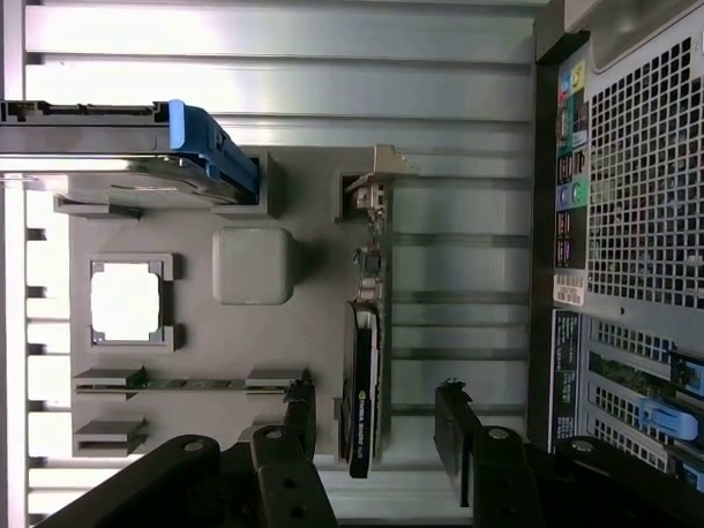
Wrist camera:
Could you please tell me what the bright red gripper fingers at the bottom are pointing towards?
The gripper fingers are actually black, not bright red, and they point up towards the tray area.
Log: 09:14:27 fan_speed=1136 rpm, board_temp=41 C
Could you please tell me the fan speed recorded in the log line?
The recorded fan speed is 1136 rpm.
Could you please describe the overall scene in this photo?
A two-part black gripper reaches in from the bottom of the view, above a grey tray holding several computer parts on a ridged metallic surface. The parts include an upright circuit card and a metal drive-like component with a blue end. On the right is a computer case with a perforated metal panel and colourful port labels.
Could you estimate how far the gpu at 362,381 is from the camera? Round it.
23 centimetres
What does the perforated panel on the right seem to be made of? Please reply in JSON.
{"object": "perforated panel", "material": "metal"}
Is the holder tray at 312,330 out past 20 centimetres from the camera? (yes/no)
yes
